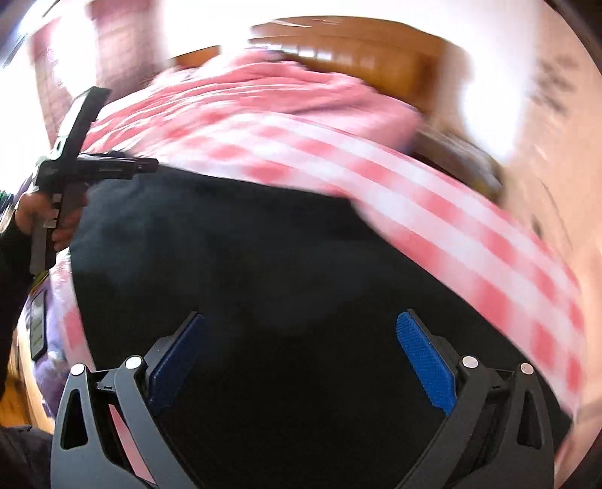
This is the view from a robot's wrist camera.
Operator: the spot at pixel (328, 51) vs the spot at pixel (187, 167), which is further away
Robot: the spot at pixel (328, 51)
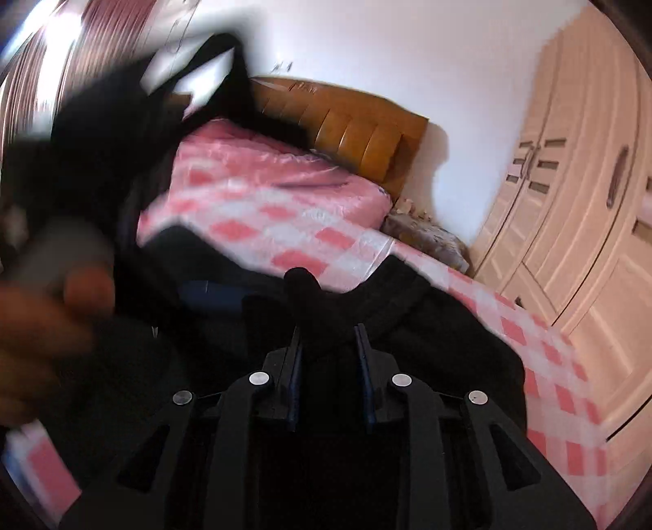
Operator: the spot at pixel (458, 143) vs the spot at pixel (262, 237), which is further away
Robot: the spot at pixel (458, 143)
